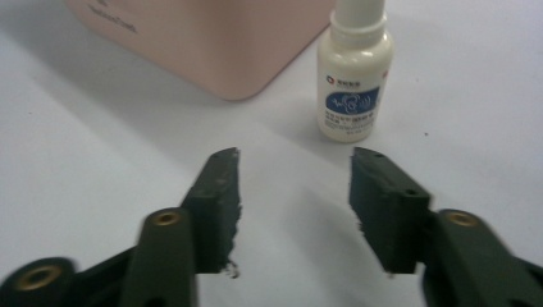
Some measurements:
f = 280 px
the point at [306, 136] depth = 6.1in
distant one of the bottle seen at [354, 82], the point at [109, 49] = the point at [109, 49]
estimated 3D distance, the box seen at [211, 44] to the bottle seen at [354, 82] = 2.8in
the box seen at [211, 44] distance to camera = 5.4in
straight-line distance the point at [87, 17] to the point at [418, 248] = 10.7in
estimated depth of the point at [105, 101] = 7.6in
